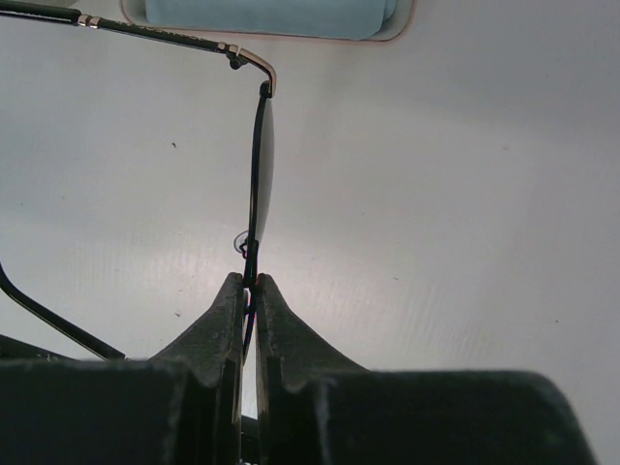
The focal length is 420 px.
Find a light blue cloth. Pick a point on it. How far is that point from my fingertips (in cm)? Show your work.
Where the fingertips would meet: at (250, 280), depth ≈ 14.9 cm
Light blue cloth: at (350, 19), depth ≈ 22.1 cm
Ahead = object depth - fingertip depth = 22.1 - 14.9 = 7.2 cm
Right of the fingertips ≈ 5.2 cm
Down from the fingertips ≈ -13.1 cm
Straight-line distance = √(ahead² + right² + down²) = √(7.2² + 5.2² + (-13.1)²) = 15.8 cm
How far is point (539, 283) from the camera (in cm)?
24.1
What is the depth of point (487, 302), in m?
0.25
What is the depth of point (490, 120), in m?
0.22
